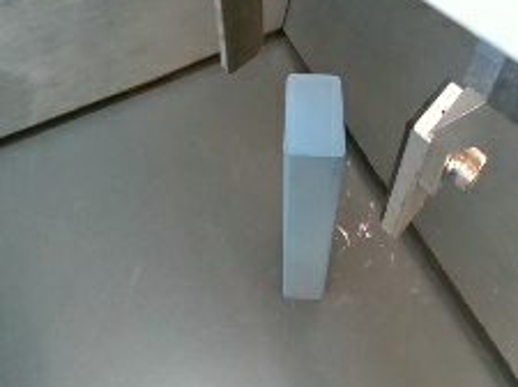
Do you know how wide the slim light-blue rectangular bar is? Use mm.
25
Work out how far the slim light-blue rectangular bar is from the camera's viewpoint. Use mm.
161
